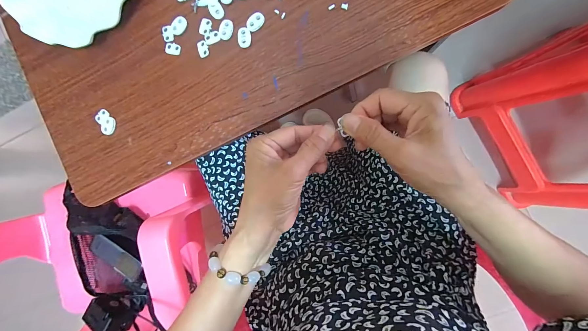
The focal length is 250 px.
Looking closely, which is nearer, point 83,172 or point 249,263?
point 249,263

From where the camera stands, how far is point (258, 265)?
0.247 meters

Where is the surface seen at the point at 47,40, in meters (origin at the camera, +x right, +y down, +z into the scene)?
(-0.304, -0.154, 0.312)

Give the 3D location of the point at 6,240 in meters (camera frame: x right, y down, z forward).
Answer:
(-0.615, 0.161, 0.543)

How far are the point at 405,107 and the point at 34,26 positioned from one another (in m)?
0.448

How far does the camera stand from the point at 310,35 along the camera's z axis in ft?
0.975

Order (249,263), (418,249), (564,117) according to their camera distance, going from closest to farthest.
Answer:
(249,263) < (418,249) < (564,117)

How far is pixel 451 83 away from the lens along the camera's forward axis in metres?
0.808

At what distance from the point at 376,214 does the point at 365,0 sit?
0.304m

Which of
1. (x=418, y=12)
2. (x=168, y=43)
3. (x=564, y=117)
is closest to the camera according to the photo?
(x=418, y=12)

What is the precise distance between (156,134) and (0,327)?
3.416 ft

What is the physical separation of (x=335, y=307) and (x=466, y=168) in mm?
176

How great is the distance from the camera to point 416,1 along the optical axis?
0.911 ft

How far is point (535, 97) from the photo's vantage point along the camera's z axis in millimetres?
539

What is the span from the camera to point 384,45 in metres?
0.283

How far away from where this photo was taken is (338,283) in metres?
0.315

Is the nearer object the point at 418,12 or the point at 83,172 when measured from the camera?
the point at 418,12

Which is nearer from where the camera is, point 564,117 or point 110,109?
point 110,109

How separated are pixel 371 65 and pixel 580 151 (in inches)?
38.19

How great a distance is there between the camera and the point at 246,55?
0.304 metres

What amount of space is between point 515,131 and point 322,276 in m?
0.613

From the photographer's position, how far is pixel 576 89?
0.462 meters

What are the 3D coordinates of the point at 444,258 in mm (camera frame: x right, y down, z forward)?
(218, 135, 367)
